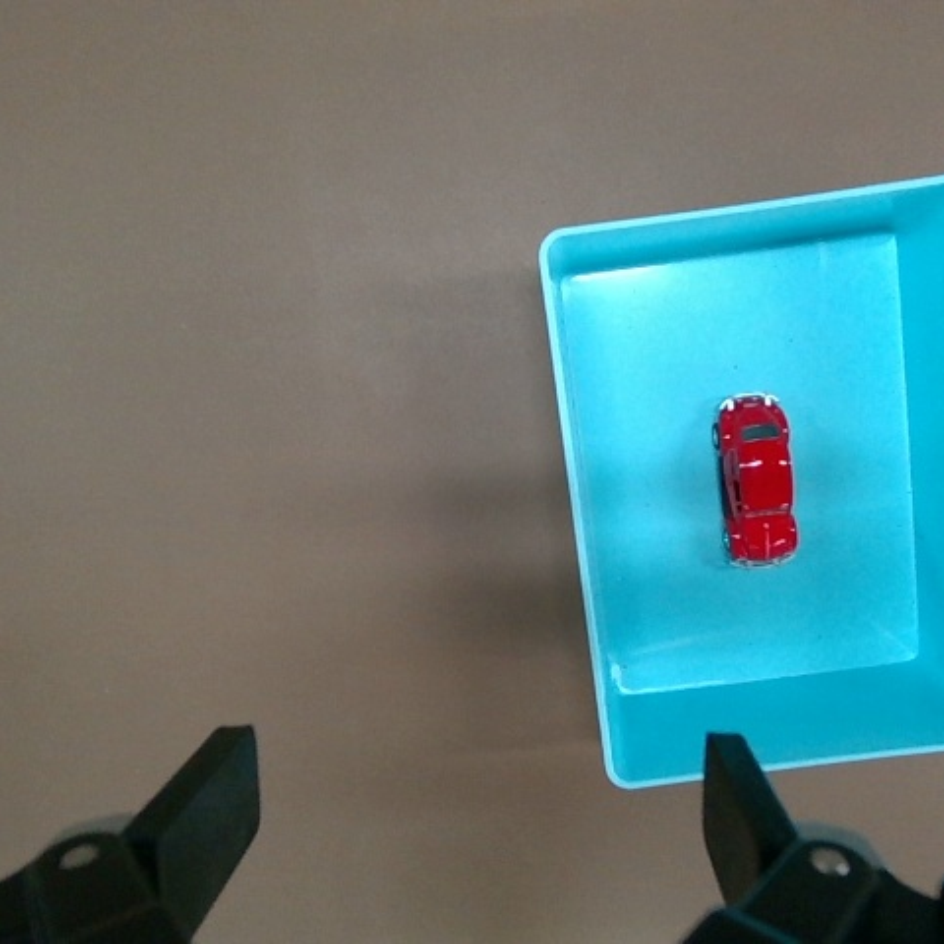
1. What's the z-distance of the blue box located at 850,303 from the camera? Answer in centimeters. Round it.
49 cm.
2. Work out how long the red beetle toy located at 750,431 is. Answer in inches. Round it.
4 in end to end.
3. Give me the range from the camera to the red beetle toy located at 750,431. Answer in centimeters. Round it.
Depth: 48 cm.
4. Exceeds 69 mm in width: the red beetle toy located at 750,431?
No.
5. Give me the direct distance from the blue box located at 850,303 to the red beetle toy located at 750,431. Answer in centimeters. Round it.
Looks like 11 cm.
